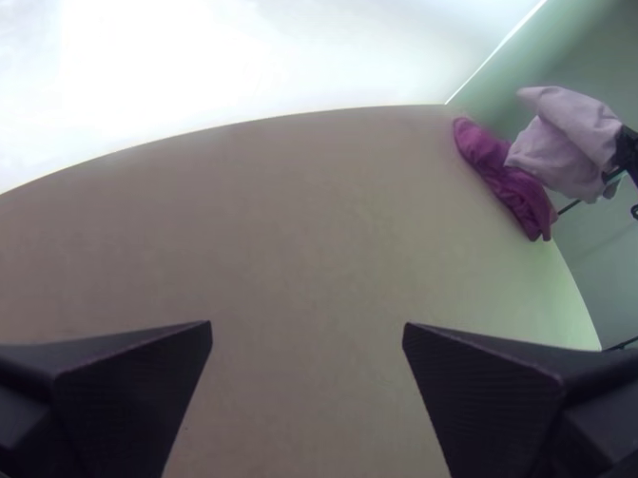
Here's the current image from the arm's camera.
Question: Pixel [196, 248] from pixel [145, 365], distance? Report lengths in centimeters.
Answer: 21.4 centimeters

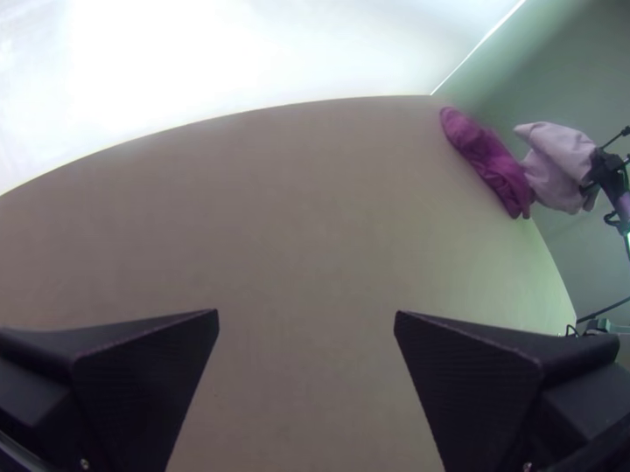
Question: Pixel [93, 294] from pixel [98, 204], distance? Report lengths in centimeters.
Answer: 8.3 centimeters

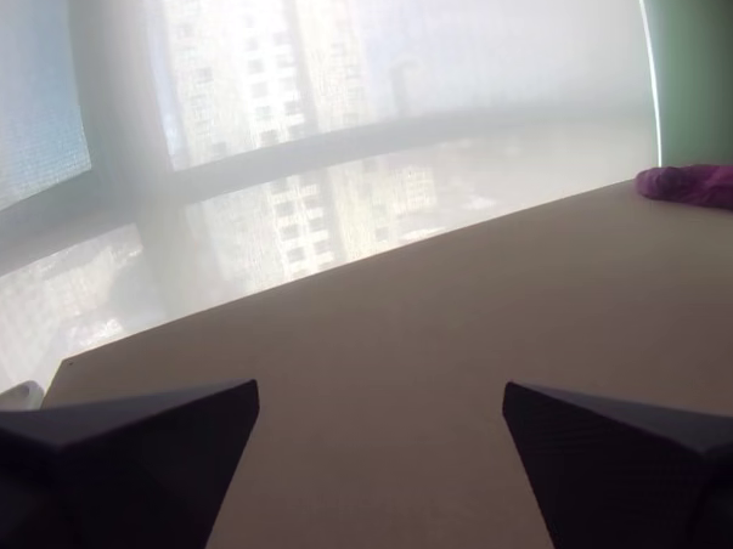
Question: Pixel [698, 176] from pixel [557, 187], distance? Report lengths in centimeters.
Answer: 37.6 centimeters

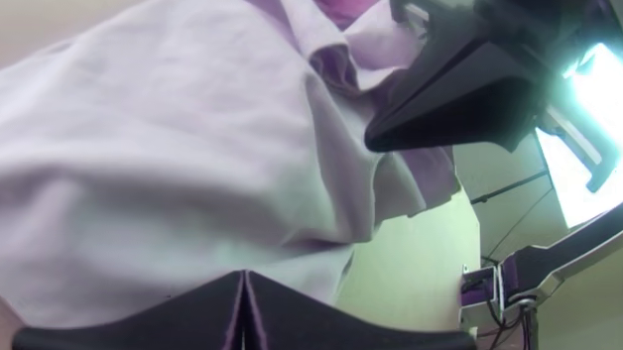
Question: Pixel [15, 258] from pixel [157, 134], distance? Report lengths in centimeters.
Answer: 6.2 centimeters

